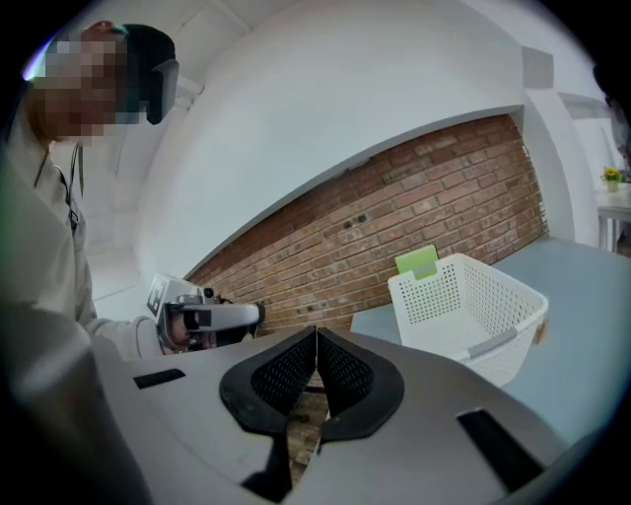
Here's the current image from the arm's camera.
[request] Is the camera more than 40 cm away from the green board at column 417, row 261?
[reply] Yes
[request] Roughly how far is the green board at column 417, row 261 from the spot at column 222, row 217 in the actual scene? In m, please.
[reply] 0.994 m
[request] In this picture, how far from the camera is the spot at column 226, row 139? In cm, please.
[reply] 65.8 cm
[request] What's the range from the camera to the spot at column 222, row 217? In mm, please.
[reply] 770 mm
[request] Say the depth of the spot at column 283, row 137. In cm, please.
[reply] 55.5 cm
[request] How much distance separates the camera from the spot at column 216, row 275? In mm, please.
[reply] 1133 mm
